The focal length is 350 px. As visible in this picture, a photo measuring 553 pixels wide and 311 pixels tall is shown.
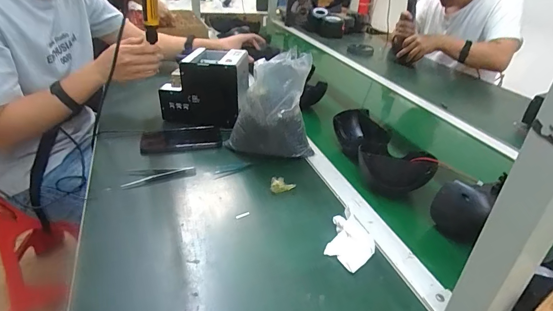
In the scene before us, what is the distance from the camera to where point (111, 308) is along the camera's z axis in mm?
398

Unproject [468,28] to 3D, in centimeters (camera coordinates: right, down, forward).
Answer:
(72.8, -48.2, 133.4)

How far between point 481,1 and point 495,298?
1.330 meters

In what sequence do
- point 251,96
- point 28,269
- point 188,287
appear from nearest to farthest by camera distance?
point 188,287 → point 251,96 → point 28,269

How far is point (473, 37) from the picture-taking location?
1.334 meters

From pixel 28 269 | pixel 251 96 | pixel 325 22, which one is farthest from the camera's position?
pixel 325 22

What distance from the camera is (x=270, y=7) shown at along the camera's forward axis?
2.036 metres

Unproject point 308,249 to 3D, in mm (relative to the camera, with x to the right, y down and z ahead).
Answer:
(44, 131, 491)

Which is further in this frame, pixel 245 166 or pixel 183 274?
pixel 245 166

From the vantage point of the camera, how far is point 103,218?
537 mm

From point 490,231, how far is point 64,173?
0.947 m

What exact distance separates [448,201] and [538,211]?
0.237m

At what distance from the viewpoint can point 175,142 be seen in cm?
71.4

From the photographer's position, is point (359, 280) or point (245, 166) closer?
point (359, 280)

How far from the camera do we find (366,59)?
58.23 inches

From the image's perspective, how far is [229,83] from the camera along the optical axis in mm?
748

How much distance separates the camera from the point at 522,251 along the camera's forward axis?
311 millimetres

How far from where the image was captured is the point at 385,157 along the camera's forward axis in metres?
0.633

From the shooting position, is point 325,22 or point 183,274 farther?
point 325,22

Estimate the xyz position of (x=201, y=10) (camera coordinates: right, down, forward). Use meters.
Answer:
(-0.433, -0.835, 2.023)

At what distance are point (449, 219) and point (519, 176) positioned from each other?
263 mm

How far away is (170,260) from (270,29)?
1.777m

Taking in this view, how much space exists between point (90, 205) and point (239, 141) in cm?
28.1
